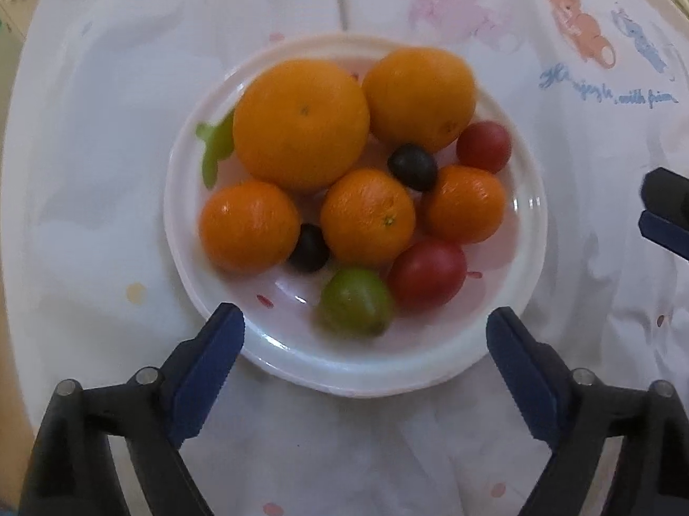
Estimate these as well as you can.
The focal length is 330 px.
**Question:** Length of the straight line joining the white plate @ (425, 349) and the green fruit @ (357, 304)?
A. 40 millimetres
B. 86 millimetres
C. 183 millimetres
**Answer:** A

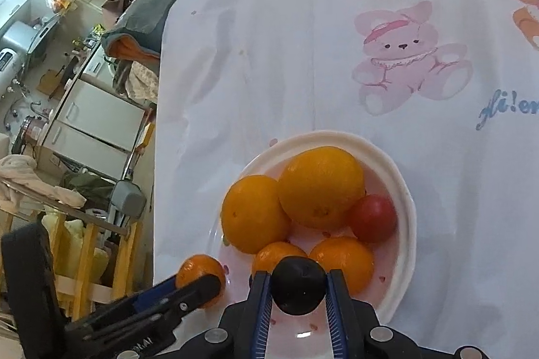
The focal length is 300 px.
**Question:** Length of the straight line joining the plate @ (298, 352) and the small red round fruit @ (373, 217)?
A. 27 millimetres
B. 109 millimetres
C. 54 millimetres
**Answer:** B

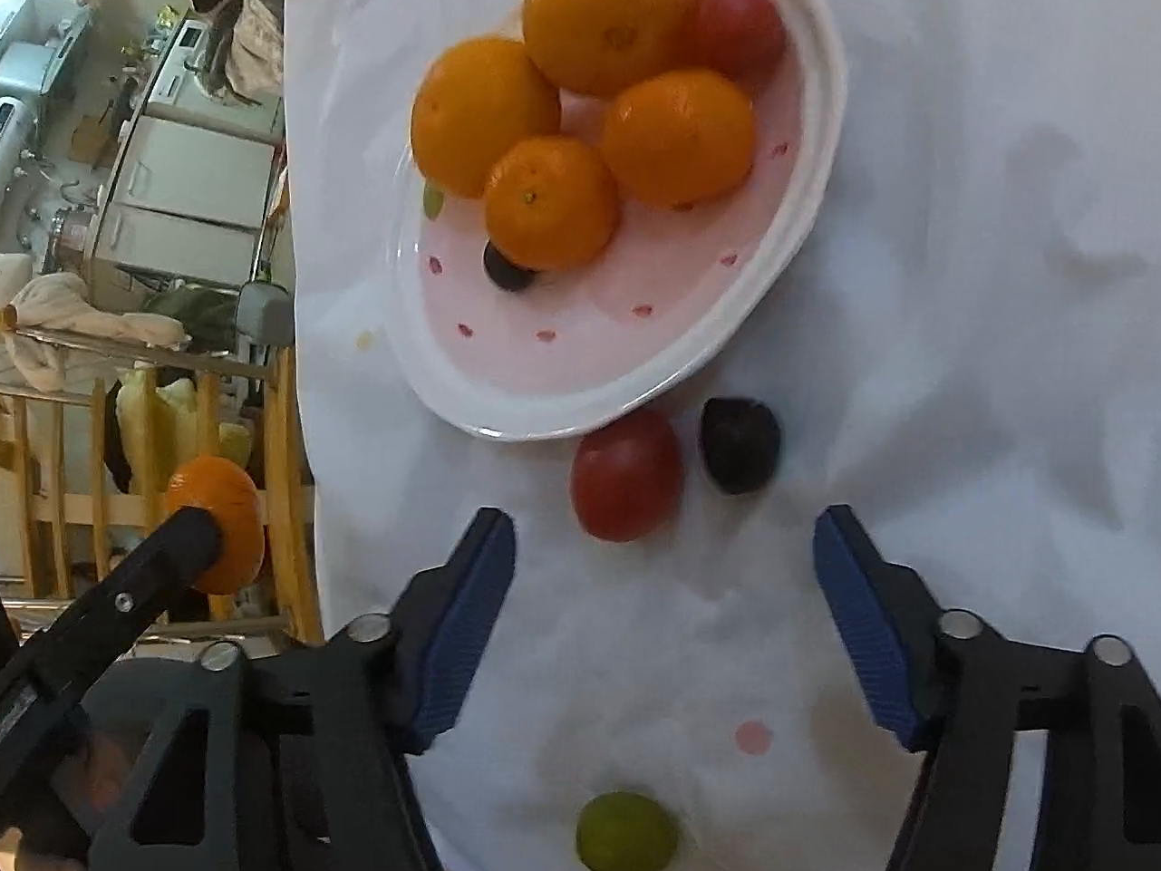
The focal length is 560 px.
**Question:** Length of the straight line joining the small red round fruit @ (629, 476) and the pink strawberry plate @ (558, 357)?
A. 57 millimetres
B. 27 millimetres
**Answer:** A

